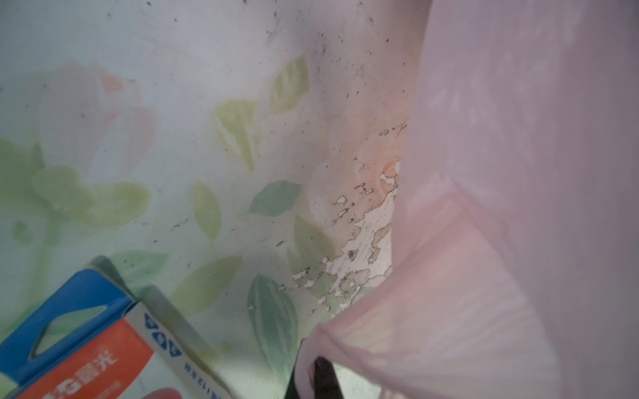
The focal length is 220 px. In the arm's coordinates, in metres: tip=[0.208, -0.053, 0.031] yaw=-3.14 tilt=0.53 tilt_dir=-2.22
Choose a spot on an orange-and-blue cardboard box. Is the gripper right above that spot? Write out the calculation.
Orange-and-blue cardboard box: pixel (120, 358)
Where the gripper would land: (292, 318)
Offset right in the image ~ -0.069 m
Offset up in the image ~ 0.004 m
Image right, in the arm's axes = (cos(yaw), sin(yaw)) = (cos(-3.14), sin(-3.14)) = (-1.000, -0.002)
Image up, in the arm's axes = (-sin(yaw), cos(yaw)) = (0.002, -1.000)
Move = offset right * image right + offset up * image up = -0.069 * (-1.000, -0.002) + 0.004 * (0.002, -1.000) = (0.069, -0.004) m
Target = tip + move = (0.208, -0.053) + (0.069, -0.004) = (0.277, -0.057) m
Distance to move = sqrt(0.069**2 + (-0.004)**2) = 0.069 m
Lined up (within 0.02 m)? 0.069 >= 0.02, so no
